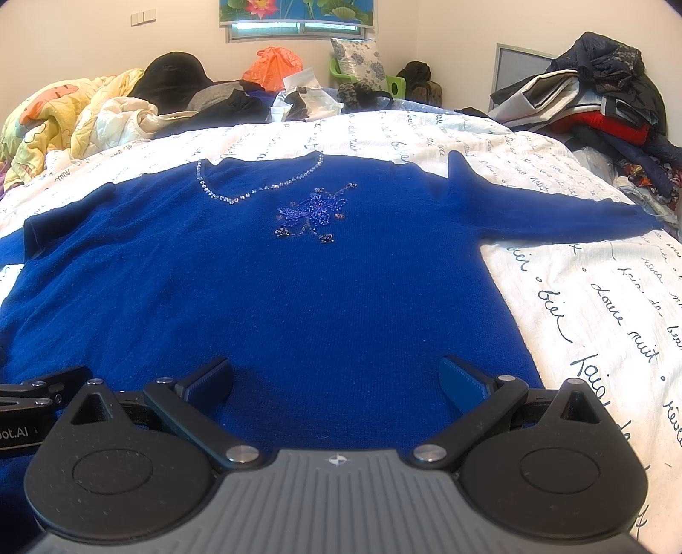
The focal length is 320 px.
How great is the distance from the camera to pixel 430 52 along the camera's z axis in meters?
2.152

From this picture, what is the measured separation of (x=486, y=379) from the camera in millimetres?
96

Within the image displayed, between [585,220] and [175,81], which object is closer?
[585,220]

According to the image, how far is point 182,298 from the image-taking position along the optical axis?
17.9cm

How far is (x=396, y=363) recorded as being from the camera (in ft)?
0.489

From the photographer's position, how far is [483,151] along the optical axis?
46.8cm

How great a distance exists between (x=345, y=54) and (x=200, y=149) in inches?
80.52

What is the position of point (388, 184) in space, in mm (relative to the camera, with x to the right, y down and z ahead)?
(51, -103, 313)

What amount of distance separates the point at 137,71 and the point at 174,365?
3.617 feet

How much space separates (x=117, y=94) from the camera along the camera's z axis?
0.641 m

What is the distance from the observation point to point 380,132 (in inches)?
21.36

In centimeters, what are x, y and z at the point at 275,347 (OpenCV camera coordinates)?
(-3.1, 3.1, 15.4)

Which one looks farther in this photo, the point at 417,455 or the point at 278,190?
the point at 278,190

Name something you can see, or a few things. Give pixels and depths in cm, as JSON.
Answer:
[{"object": "flowered pillow", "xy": [358, 55], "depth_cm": 192.0}, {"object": "beaded flower", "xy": [315, 212], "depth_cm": 26.5}]

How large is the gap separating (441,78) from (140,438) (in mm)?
2948

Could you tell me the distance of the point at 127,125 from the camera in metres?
0.596

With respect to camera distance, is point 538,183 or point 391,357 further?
point 538,183

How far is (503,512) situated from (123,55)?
2371 mm
